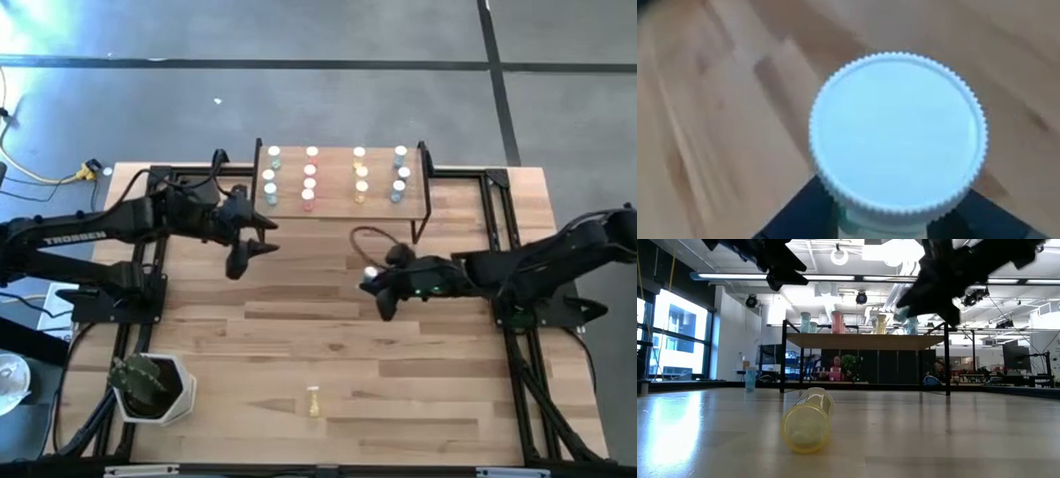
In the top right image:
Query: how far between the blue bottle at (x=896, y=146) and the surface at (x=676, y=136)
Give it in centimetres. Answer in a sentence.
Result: The segment joining the blue bottle at (x=896, y=146) and the surface at (x=676, y=136) has a length of 36.8 centimetres.
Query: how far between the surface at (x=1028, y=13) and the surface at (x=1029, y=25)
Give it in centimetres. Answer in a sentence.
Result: The segment joining the surface at (x=1028, y=13) and the surface at (x=1029, y=25) has a length of 1.0 centimetres.
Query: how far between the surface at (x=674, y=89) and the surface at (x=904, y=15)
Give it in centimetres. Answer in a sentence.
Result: The segment joining the surface at (x=674, y=89) and the surface at (x=904, y=15) has a length of 23.0 centimetres.
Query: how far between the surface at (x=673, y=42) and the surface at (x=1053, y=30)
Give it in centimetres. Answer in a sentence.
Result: The segment joining the surface at (x=673, y=42) and the surface at (x=1053, y=30) has a length of 36.8 centimetres.
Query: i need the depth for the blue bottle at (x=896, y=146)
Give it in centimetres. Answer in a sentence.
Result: The depth of the blue bottle at (x=896, y=146) is 6.6 centimetres.
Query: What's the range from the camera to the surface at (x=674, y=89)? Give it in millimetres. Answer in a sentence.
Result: The range from the camera to the surface at (x=674, y=89) is 436 millimetres.
